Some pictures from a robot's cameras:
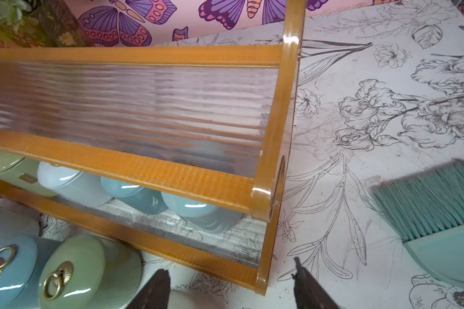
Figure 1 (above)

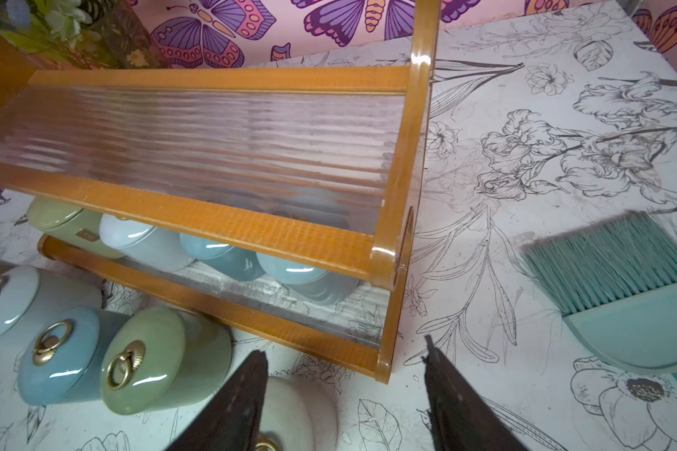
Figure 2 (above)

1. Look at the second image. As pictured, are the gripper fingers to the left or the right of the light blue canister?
right
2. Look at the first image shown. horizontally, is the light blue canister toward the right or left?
left
